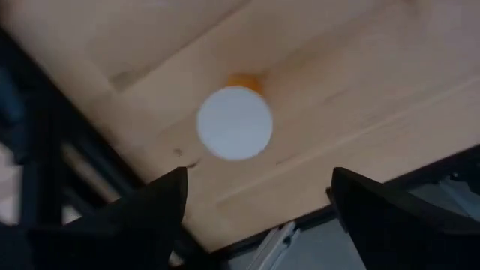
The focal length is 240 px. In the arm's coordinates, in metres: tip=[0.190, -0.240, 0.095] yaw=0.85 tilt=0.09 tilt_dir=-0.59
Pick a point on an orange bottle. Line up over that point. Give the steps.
Orange bottle: pixel (234, 122)
Going straight down, the gripper lands at: (258, 140)
Gap right in the image ≈ -0.013 m
Gap up in the image ≈ 0.011 m
Image right, in the arm's axes = (cos(yaw), sin(yaw)) = (cos(0.85), sin(0.85)) = (0.660, 0.751)
Image up, in the arm's axes = (-sin(yaw), cos(yaw)) = (-0.751, 0.660)
Move = gap right * image right + gap up * image up = -0.013 * (0.660, 0.751) + 0.011 * (-0.751, 0.660) = (-0.017, -0.003) m
Target = tip + move = (0.190, -0.240) + (-0.017, -0.003) = (0.173, -0.243) m
Distance to move = sqrt((-0.017)^2 + (-0.003)^2) = 0.017 m
Lined up already (within 0.02 m)? 0.017 < 0.02, so yes
